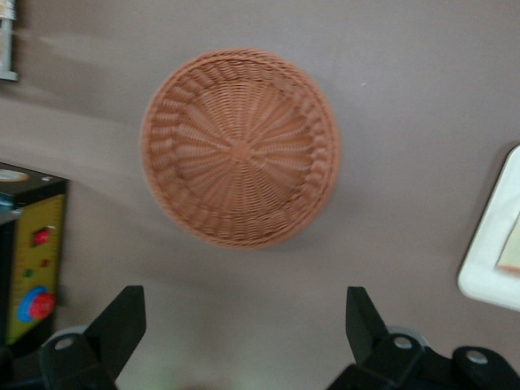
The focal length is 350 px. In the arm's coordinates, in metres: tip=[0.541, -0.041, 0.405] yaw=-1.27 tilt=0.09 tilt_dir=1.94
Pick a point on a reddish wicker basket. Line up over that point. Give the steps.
Reddish wicker basket: pixel (240, 146)
Going straight down, the gripper lands at: (285, 173)
Gap right in the picture ~ -0.070 m
Gap up in the picture ~ 0.042 m
Picture right, in the arm's axes = (cos(yaw), sin(yaw)) = (cos(-1.27), sin(-1.27)) = (0.296, -0.955)
Picture up, in the arm's axes = (-sin(yaw), cos(yaw)) = (0.955, 0.296)
Move = gap right * picture right + gap up * picture up = -0.070 * (0.296, -0.955) + 0.042 * (0.955, 0.296) = (0.019, 0.079) m
Target = tip + move = (0.541, -0.041) + (0.019, 0.079) = (0.560, 0.038) m
Length of the move = sqrt(0.019**2 + 0.079**2) = 0.081 m
Lined up to begin with (within 0.02 m)? 0.081 >= 0.02, so no
